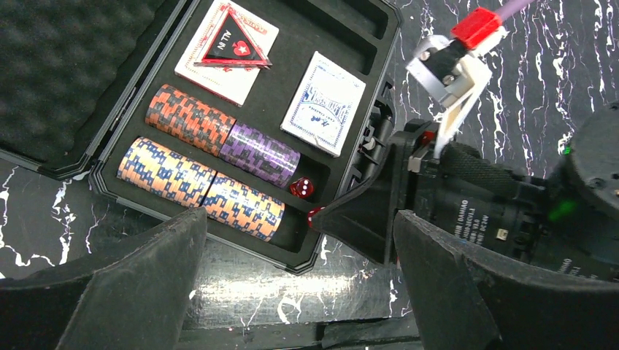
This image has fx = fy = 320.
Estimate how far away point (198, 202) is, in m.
0.26
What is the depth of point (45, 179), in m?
0.28
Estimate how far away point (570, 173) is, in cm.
12.6
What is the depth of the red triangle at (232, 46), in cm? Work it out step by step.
Real size: about 5.6 cm
Edge pixels: (212, 35), (267, 67)
Apparent size = sqrt((267 - 212)^2 + (67 - 35)^2) = 64 px
Distance from the camera = focal length * real size / apparent size = 320 * 5.6 / 64 = 28.0 cm
